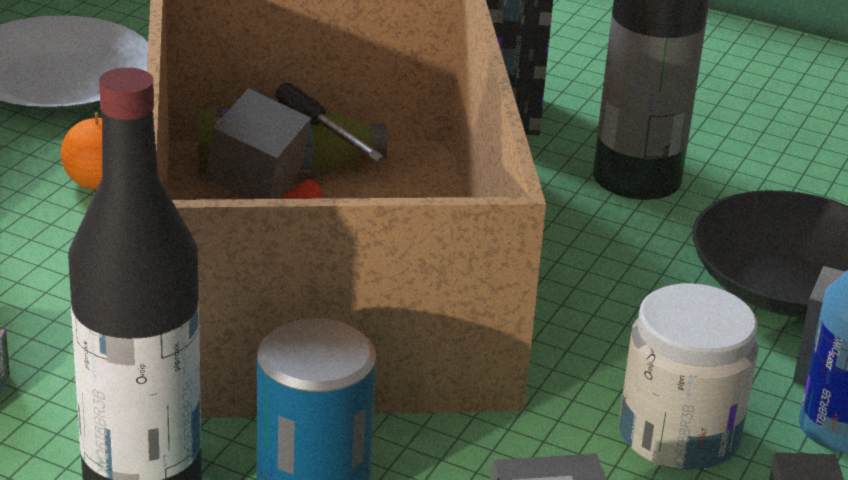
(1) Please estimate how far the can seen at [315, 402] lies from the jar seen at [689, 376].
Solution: 0.25 meters
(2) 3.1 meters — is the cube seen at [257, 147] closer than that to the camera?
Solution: yes
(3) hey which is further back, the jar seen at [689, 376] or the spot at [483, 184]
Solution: the spot at [483, 184]
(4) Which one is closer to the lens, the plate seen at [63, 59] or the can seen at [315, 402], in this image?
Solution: the can
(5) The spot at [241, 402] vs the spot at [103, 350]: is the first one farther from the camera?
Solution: yes
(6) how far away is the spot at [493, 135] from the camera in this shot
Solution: 1.34 meters
